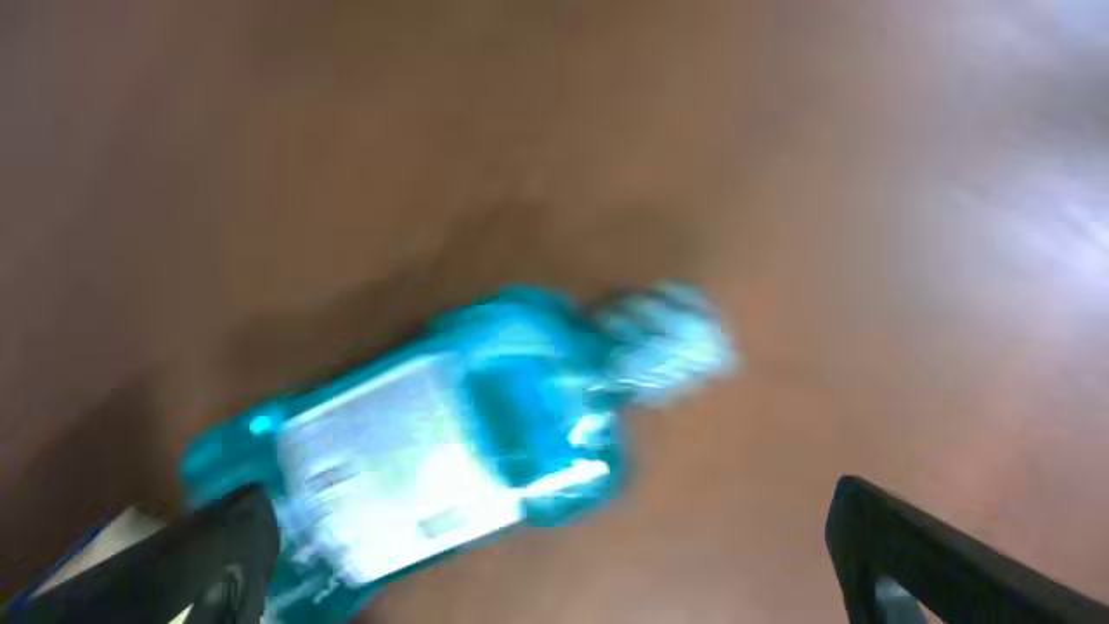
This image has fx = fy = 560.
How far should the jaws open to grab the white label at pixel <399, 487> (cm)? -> 5.7 centimeters
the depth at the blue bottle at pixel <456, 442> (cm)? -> 17.0 centimeters
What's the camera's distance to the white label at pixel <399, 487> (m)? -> 0.172 meters
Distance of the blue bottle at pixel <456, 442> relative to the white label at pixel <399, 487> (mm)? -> 23 millimeters
